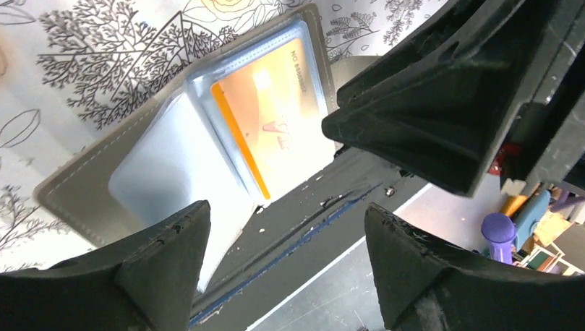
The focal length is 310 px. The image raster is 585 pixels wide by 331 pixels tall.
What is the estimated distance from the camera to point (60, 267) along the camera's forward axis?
0.070m

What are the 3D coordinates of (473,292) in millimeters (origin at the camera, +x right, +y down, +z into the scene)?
(35, 25, 60)

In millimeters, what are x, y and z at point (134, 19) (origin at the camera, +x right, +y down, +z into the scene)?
(-66, -61, 129)

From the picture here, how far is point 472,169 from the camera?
0.135 m

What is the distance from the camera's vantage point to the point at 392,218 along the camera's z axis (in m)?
0.118

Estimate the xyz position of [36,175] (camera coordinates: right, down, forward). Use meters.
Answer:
(-0.113, 0.004, 0.134)

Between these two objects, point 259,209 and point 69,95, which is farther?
point 259,209

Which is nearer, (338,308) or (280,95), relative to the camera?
(280,95)

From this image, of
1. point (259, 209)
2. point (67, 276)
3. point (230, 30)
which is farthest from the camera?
point (259, 209)

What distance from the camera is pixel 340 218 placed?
28.1 centimetres

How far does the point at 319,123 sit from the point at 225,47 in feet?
0.235

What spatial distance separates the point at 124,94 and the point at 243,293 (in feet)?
0.597

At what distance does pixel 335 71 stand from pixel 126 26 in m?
0.122

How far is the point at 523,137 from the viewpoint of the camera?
0.123m

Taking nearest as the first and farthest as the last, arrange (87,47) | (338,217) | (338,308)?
(87,47) < (338,217) < (338,308)

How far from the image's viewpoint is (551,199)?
1.963 feet

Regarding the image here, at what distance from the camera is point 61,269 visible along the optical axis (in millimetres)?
63

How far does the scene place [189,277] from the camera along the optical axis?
119mm

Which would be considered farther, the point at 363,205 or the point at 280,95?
the point at 363,205

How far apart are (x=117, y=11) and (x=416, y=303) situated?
0.151 metres

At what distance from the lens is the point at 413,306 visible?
8.9 centimetres

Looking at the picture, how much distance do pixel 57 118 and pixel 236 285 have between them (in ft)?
0.567

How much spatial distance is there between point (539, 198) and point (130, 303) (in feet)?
2.269
